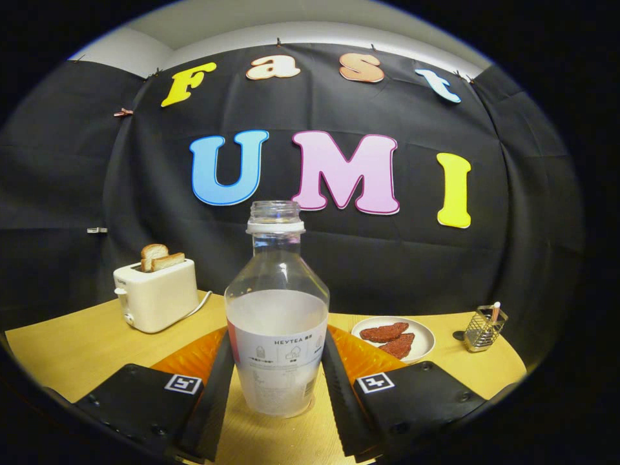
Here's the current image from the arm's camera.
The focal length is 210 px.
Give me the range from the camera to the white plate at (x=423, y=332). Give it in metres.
0.39 metres

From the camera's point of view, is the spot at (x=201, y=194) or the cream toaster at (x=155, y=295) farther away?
The spot at (x=201, y=194)

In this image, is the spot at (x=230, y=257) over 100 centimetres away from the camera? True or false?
False

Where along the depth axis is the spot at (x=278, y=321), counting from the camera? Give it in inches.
4 inches

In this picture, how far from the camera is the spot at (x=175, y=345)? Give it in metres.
0.31 metres

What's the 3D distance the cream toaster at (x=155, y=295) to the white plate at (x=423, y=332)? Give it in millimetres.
619 millimetres

